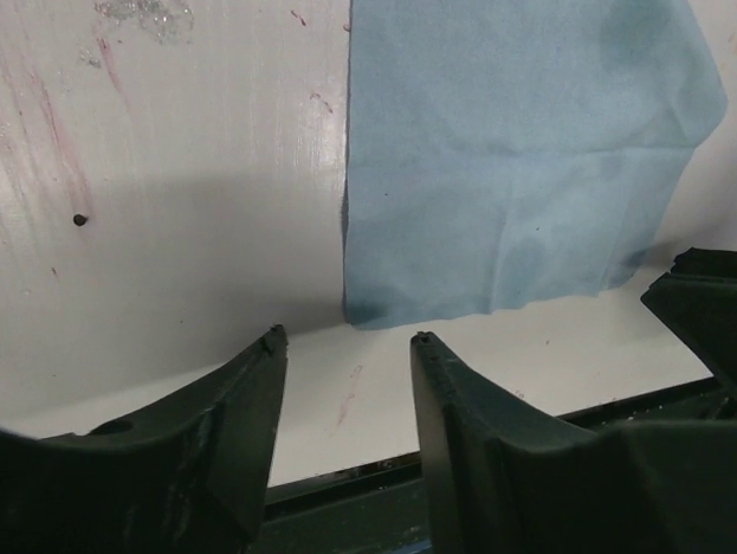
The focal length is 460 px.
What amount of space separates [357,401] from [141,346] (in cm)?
8.3

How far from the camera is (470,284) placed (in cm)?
17.0

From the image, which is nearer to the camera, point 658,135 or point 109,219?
point 109,219

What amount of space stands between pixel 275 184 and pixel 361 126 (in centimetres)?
2.8

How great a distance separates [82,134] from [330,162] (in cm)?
5.9

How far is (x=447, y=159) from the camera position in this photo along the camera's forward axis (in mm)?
140

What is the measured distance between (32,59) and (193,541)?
0.098 m

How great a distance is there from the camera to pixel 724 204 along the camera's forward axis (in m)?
0.200

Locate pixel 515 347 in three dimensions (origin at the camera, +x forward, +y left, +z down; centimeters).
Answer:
(19.9, -6.3, 3.0)

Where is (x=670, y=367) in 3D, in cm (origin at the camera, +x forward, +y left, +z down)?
(26.0, -17.2, 5.2)

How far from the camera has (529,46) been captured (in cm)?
13.1

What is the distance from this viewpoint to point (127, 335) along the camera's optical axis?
0.132 meters

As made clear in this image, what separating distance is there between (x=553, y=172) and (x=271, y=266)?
99mm

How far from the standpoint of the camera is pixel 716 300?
0.162 m

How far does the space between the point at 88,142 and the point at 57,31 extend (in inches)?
0.88

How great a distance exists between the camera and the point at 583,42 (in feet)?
0.446

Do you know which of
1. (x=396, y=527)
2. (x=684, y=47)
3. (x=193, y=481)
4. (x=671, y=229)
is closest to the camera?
(x=193, y=481)

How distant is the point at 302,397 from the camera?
17.0cm

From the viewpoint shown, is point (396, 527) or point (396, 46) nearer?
point (396, 46)

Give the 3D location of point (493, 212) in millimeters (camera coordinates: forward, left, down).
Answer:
(157, -42, -22)

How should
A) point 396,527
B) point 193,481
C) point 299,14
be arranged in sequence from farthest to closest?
point 396,527 > point 299,14 > point 193,481

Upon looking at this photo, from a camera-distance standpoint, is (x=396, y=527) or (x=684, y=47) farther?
(x=396, y=527)

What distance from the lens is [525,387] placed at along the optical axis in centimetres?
21.8
